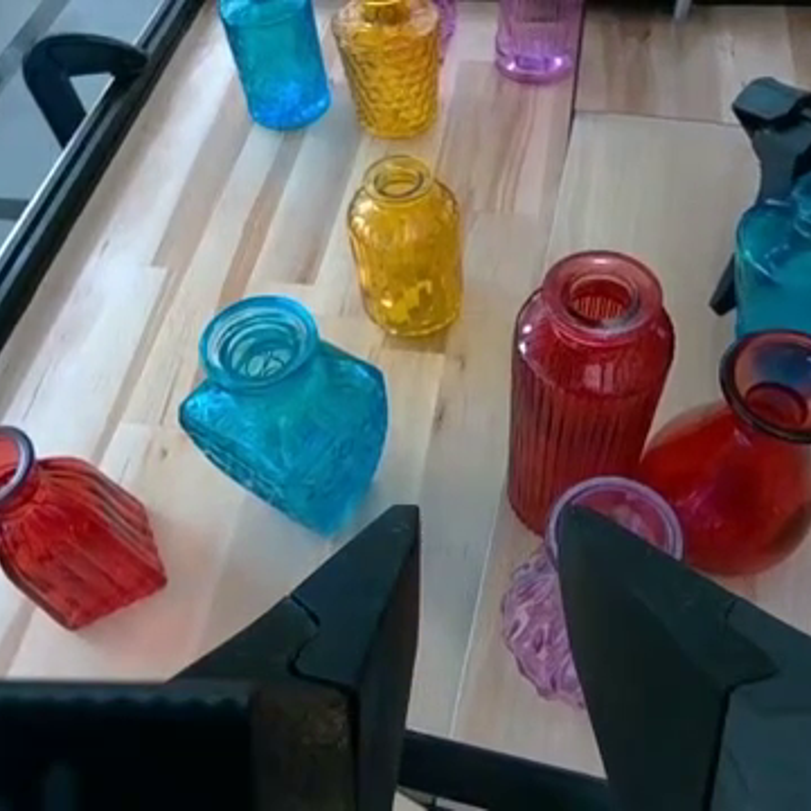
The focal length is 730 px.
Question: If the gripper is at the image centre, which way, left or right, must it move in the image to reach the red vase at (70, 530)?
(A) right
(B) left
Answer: B

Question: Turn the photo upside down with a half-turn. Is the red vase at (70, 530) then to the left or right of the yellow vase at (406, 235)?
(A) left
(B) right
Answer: B

